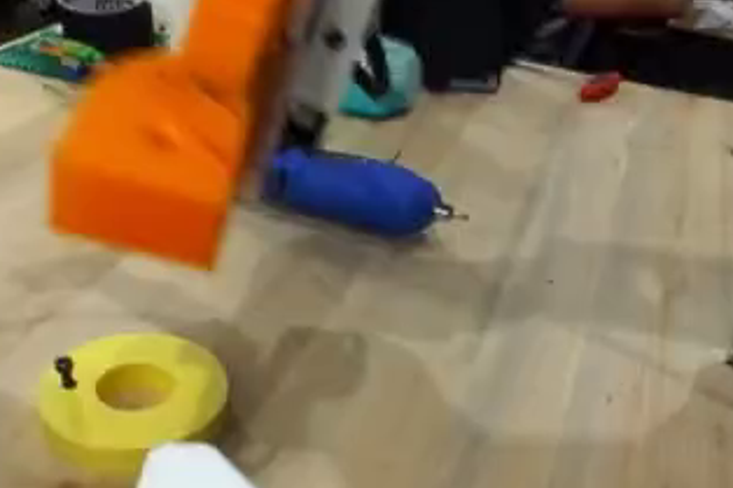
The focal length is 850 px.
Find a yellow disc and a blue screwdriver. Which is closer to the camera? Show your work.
Yellow disc: at (134, 395), depth ≈ 42.6 cm
Blue screwdriver: at (353, 187), depth ≈ 57.1 cm
Compare the depths: 42.6 < 57.1
Closer: yellow disc
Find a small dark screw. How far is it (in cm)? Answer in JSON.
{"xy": [66, 374], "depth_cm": 40.0}
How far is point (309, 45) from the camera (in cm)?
32.4
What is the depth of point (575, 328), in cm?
52.0
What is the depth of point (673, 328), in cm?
53.1
